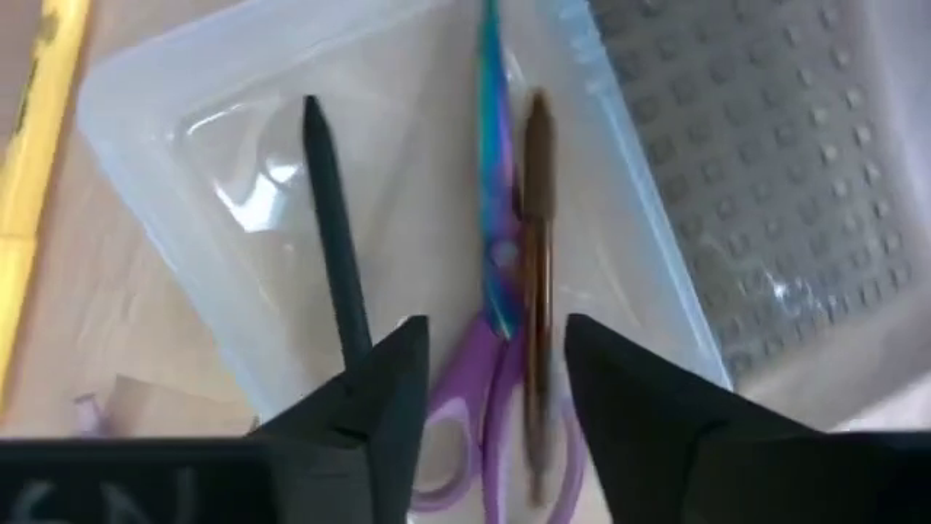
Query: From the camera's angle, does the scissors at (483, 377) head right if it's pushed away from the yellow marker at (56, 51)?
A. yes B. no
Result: A.
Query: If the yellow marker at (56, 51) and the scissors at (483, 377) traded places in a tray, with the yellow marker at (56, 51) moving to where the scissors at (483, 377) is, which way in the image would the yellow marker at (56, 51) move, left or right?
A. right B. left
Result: A.
